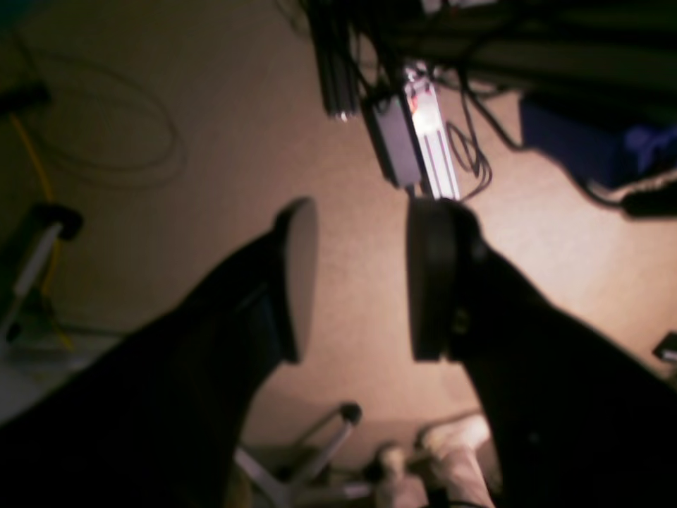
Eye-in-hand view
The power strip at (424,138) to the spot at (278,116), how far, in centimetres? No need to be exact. approx. 33 cm
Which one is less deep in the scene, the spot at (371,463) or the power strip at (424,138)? the power strip at (424,138)
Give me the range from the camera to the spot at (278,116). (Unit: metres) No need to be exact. approx. 0.86 m
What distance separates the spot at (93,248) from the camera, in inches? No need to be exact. approx. 40 in
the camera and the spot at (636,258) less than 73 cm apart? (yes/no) no
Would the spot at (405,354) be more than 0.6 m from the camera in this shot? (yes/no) yes
